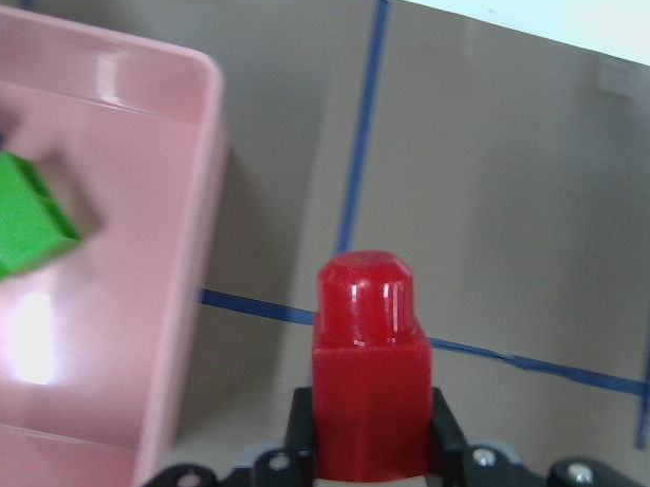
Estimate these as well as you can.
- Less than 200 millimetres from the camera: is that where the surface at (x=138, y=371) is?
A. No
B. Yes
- A
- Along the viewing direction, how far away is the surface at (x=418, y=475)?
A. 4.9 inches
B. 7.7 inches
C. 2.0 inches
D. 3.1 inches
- A
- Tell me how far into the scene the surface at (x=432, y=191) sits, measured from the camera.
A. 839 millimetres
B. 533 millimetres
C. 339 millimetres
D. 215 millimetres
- C
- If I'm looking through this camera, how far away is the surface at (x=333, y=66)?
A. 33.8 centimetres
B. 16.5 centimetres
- A
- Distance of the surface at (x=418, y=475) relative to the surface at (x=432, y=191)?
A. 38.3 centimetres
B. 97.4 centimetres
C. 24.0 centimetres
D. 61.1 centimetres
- C
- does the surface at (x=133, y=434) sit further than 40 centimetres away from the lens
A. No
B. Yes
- A
